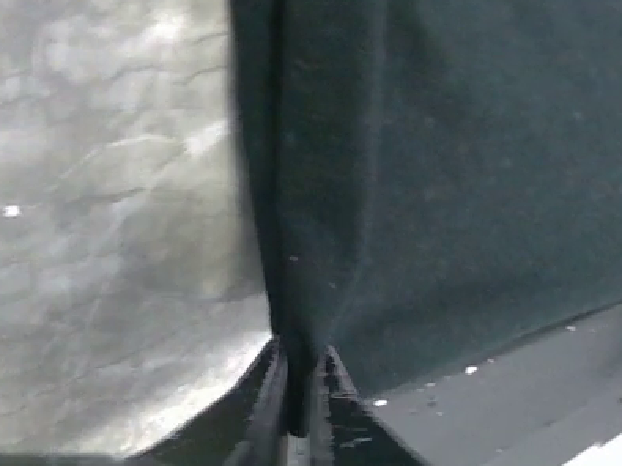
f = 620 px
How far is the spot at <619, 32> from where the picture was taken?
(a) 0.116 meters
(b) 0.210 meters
b
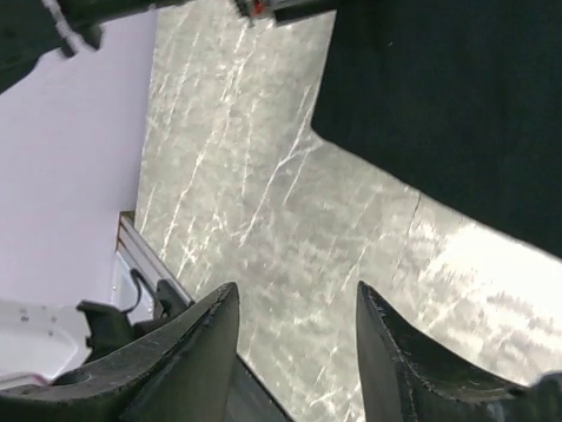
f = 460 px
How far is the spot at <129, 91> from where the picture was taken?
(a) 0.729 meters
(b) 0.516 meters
a
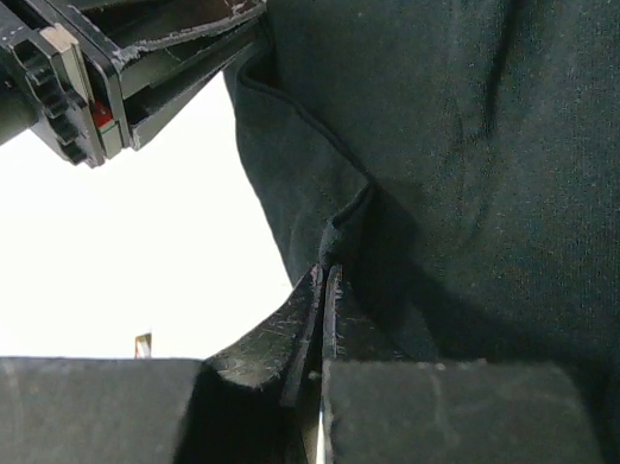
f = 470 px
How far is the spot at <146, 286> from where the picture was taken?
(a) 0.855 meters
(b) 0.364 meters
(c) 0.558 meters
c
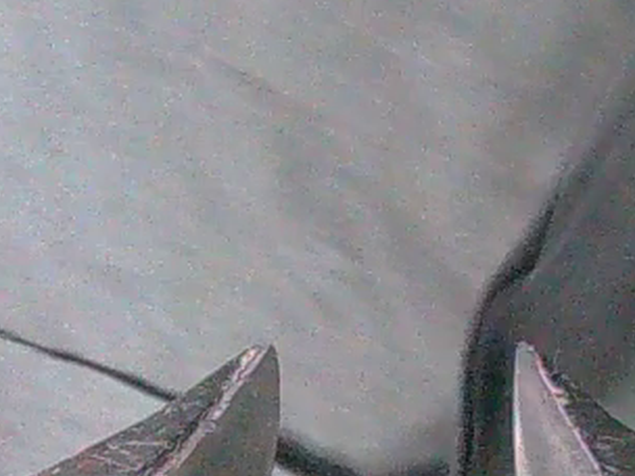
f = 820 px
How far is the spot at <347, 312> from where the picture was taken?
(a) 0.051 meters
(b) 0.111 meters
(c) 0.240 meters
c
